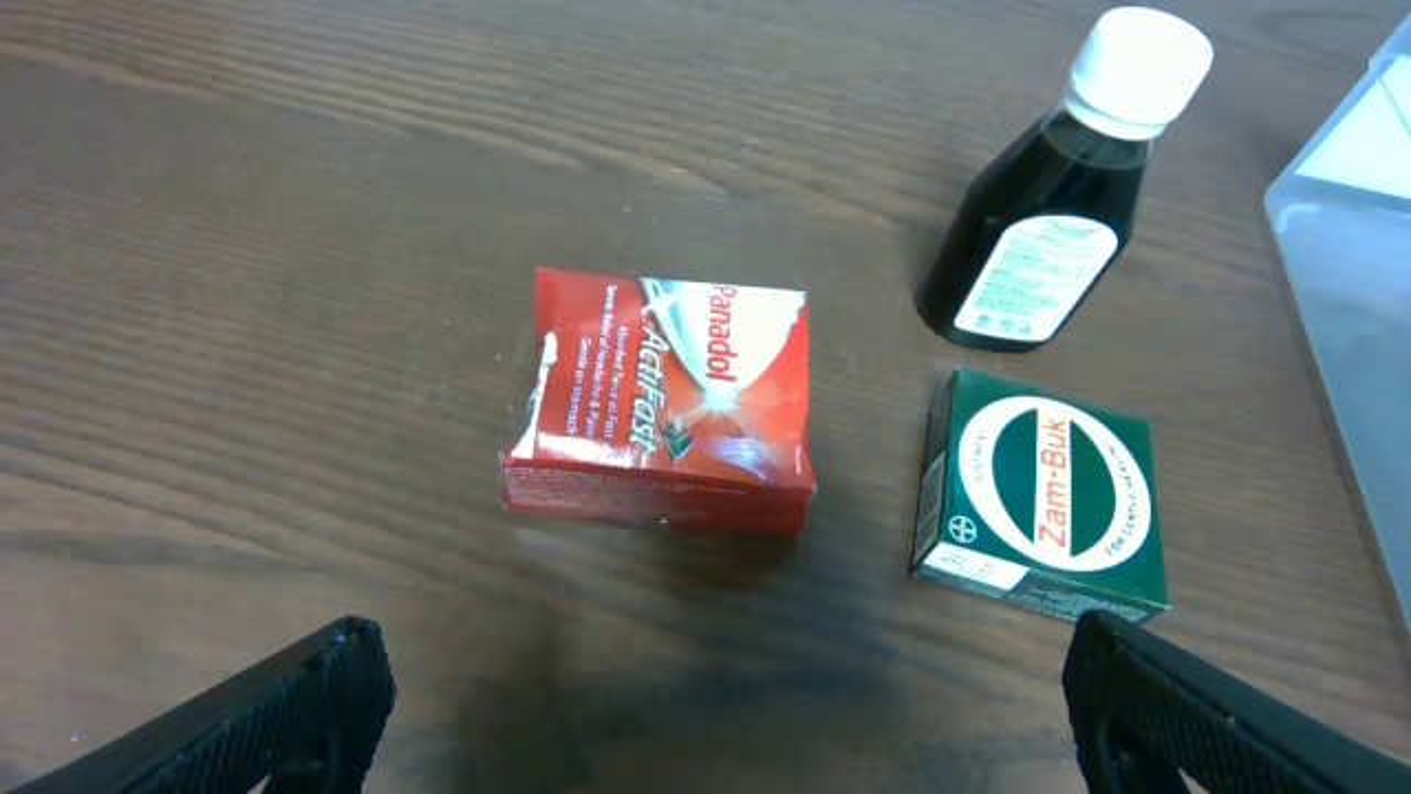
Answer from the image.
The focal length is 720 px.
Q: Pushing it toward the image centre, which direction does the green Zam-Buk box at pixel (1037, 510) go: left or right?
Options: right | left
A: left
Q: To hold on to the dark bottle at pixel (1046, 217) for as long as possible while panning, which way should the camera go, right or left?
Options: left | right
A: right
